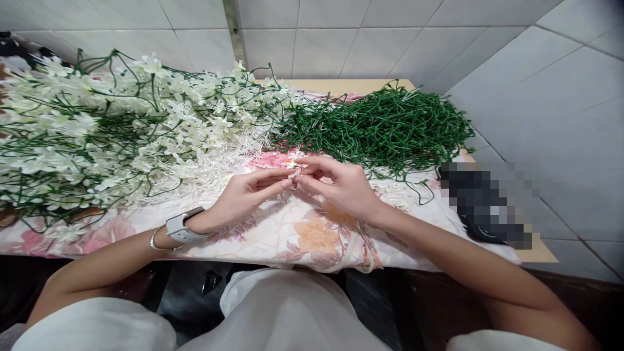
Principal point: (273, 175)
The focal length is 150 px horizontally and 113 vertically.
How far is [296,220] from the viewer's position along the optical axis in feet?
0.805

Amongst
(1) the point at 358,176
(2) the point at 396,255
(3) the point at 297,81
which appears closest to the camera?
(1) the point at 358,176

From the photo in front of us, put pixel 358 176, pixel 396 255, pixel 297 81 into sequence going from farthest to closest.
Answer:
pixel 297 81 → pixel 396 255 → pixel 358 176

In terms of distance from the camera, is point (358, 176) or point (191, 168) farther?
point (191, 168)

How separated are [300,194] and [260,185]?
3.40 inches

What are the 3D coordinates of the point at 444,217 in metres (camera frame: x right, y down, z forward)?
(0.279, 0.090, 0.249)

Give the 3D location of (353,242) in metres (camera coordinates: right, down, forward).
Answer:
(0.120, 0.132, 0.228)

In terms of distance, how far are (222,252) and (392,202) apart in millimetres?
294

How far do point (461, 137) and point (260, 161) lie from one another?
1.299ft

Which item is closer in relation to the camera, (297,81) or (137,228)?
(137,228)

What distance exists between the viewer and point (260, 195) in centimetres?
18.2

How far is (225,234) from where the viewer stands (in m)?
0.239

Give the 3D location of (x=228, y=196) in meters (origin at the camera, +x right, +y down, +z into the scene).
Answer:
(-0.052, 0.032, 0.180)

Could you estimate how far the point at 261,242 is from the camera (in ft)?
0.759

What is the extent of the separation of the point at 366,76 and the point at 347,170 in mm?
544

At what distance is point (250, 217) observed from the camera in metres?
0.252

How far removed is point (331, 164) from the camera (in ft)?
0.596

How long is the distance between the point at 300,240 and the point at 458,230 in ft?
0.827

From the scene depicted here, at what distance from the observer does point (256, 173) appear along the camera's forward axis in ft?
0.628

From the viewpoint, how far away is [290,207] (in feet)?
0.846

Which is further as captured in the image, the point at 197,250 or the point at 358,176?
the point at 197,250

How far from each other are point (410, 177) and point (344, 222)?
17.8cm

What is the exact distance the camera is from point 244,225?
24.6 cm
